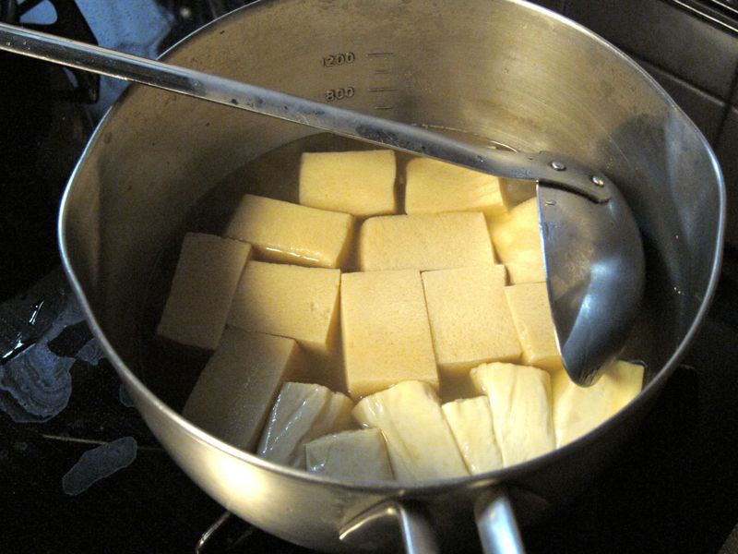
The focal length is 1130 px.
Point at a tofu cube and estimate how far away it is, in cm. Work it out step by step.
Position in the image: (424, 242)
Endpoints: (359, 245), (489, 239)
Apparent span = √((489 − 359)² + (245 − 239)²) = 130 px
True span ≈ 4.1 cm
Depth = focal length × true span / apparent span = 1130 × 4.1 / 130 = 35.6 cm
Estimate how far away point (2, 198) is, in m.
0.358
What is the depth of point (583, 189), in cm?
33.9
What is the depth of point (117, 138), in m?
0.321
